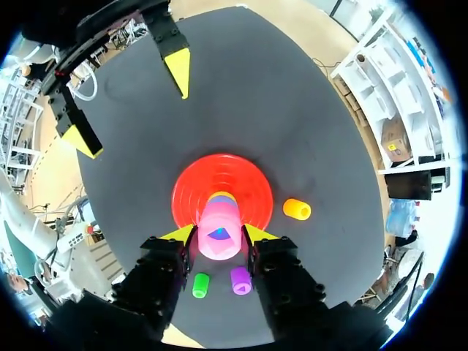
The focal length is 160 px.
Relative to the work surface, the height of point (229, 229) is 16.3 cm.
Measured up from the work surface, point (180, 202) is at 2.0 cm.
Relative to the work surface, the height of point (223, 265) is 0.0 cm.
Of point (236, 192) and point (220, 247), point (220, 247) is higher.
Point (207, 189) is 2.2 cm above the work surface.
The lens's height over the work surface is 26.5 cm.
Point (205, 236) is 16.4 cm above the work surface.
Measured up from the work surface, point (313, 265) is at 0.0 cm.
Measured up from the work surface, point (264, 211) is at 2.0 cm.
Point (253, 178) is 2.1 cm above the work surface.
